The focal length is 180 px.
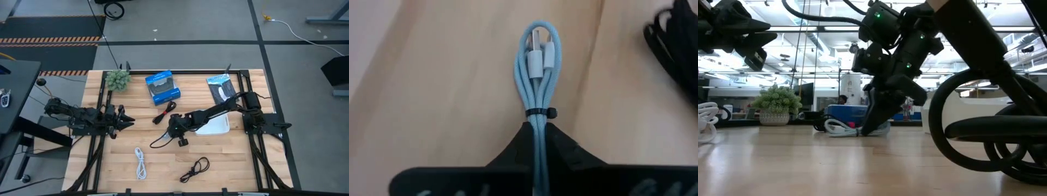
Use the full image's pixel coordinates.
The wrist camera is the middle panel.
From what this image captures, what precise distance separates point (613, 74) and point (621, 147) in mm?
52

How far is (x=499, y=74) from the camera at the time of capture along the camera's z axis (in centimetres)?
11.6

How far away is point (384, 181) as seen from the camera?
0.322 feet

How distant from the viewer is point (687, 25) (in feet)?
0.370

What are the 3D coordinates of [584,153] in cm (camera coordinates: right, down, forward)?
(2.4, 2.1, 6.7)

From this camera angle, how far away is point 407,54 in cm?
11.2

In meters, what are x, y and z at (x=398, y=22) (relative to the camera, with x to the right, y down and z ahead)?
(-0.082, -0.051, 0.116)

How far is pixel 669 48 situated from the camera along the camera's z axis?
0.120 m

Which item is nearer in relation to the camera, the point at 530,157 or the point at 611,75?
the point at 530,157

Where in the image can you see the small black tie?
[541, 111]

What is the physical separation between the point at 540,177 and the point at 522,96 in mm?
44

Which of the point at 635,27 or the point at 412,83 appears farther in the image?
the point at 635,27

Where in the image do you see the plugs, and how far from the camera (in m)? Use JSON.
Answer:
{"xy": [539, 54], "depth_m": 0.101}

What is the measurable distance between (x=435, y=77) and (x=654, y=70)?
0.157 metres

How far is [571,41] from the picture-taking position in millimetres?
129

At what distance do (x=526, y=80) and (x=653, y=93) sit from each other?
0.098 m

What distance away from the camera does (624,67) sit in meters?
0.130

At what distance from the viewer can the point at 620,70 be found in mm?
129
